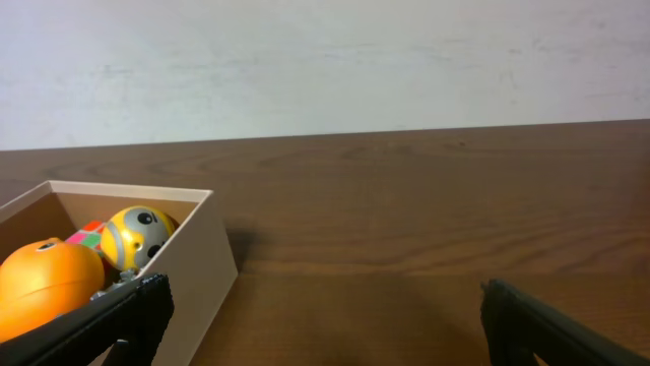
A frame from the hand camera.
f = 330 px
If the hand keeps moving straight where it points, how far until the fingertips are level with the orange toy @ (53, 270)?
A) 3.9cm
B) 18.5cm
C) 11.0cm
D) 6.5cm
C)
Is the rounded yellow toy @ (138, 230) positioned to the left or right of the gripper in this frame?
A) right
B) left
B)
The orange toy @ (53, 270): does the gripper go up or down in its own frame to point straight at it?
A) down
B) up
A)
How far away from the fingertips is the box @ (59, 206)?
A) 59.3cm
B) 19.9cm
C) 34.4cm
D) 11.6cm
C)
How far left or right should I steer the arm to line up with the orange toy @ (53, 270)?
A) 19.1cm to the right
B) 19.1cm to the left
B)
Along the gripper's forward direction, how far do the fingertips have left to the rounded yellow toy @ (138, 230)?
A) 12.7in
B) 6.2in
B)
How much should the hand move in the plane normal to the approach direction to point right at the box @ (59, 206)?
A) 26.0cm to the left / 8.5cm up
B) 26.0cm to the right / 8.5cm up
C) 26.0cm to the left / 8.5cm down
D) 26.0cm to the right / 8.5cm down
C)
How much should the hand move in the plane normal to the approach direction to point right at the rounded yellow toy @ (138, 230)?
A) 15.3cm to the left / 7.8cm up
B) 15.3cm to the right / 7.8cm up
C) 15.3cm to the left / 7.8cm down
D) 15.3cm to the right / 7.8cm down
C)
